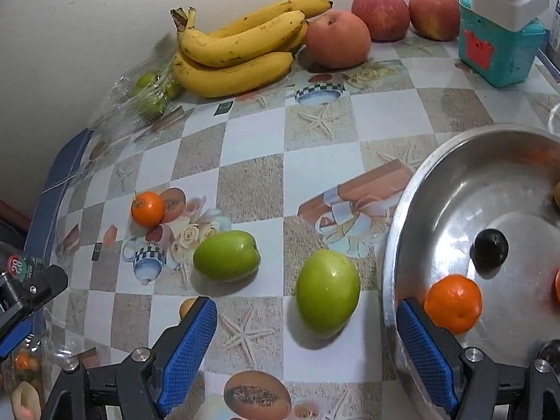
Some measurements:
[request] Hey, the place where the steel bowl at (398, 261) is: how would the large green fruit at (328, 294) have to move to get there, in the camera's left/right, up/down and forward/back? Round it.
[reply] 4 cm right, 2 cm up, 0 cm back
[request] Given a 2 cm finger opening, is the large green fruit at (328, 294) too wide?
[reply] Yes
